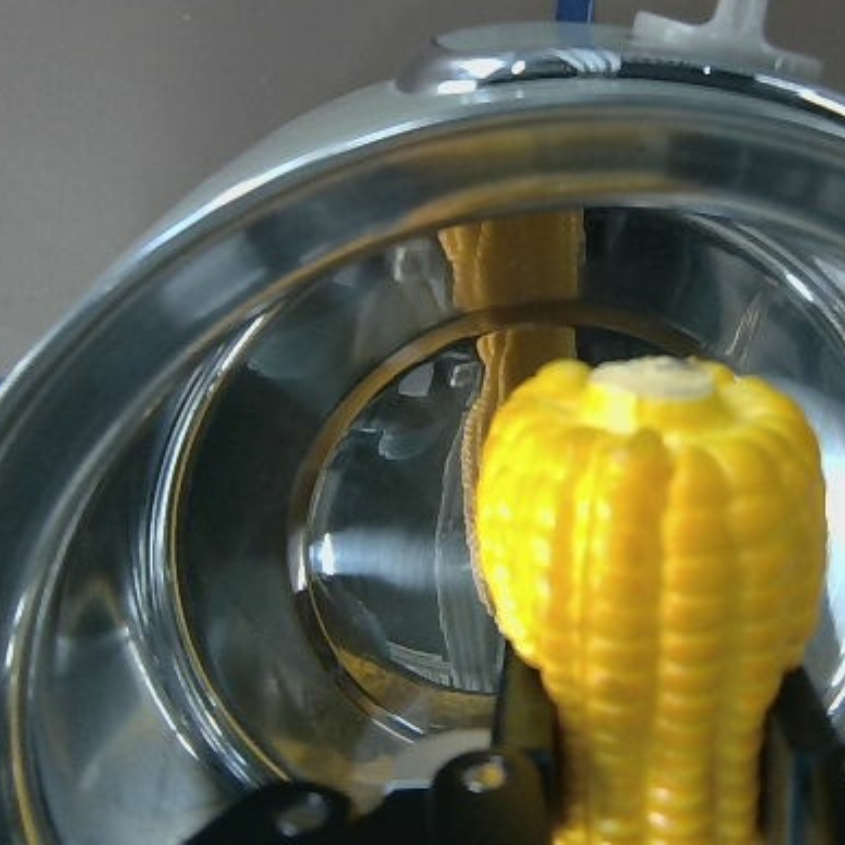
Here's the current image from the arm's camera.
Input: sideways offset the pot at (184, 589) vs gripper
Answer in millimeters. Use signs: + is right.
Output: -104
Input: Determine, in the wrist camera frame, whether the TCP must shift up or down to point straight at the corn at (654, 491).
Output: up
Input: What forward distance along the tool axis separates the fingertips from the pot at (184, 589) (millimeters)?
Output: 81
